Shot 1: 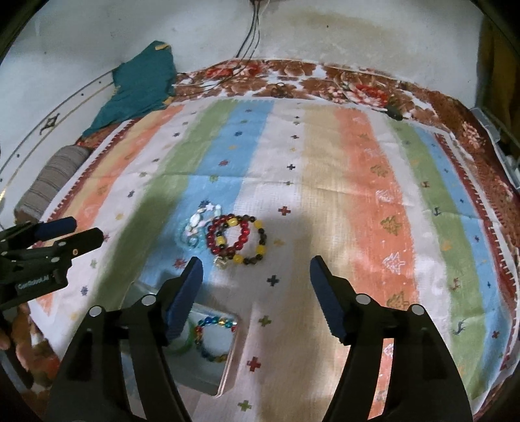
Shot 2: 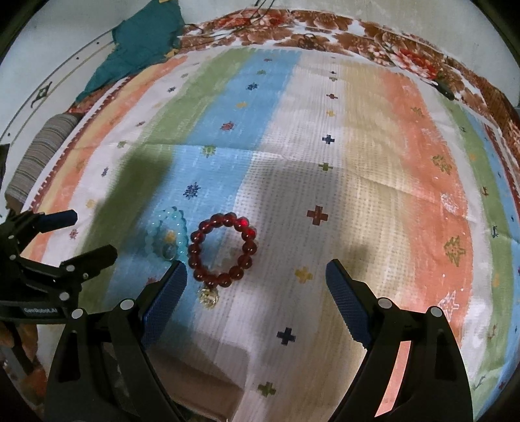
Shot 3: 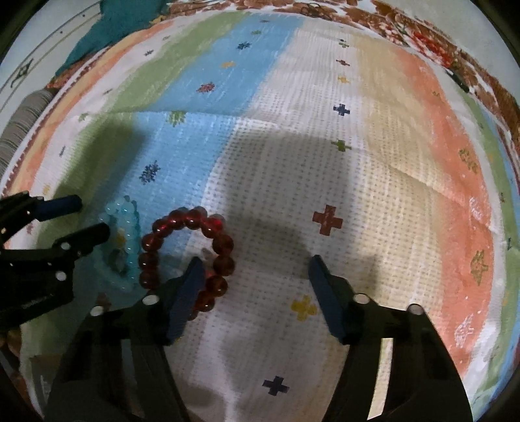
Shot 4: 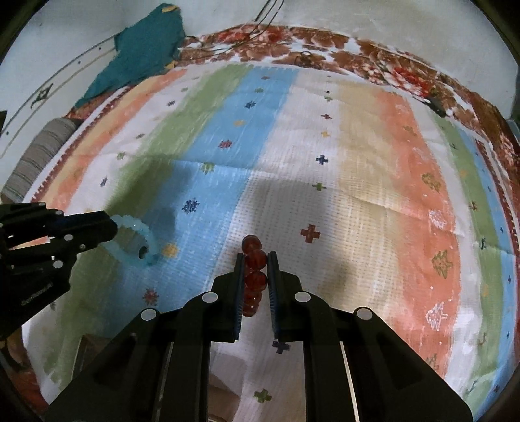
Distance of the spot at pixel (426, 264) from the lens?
Roughly 0.171m.
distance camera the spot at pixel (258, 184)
Depth: 0.236m.
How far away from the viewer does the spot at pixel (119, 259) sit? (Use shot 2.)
0.189m from the camera.
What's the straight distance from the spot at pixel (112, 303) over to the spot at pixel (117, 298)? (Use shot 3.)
Straight line: 0.008m.
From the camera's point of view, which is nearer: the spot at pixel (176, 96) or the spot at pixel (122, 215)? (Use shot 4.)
The spot at pixel (122, 215), it seems.
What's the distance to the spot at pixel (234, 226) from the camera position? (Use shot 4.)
Close to 0.211m.
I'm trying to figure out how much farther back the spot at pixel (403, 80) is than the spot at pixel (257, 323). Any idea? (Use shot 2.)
0.155m, approximately.
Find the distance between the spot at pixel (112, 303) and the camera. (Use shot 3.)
Approximately 0.110m.
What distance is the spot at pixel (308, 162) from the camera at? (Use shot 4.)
About 0.252m from the camera.
